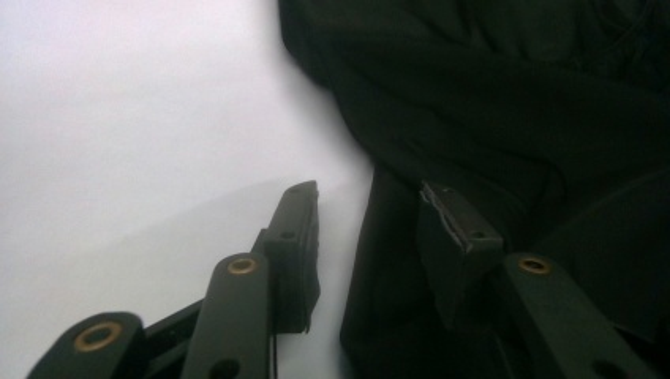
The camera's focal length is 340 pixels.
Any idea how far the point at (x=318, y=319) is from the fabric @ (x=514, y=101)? 13.8 cm.
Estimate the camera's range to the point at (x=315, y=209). 9.2 cm.
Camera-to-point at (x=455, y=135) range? 14.5 cm.
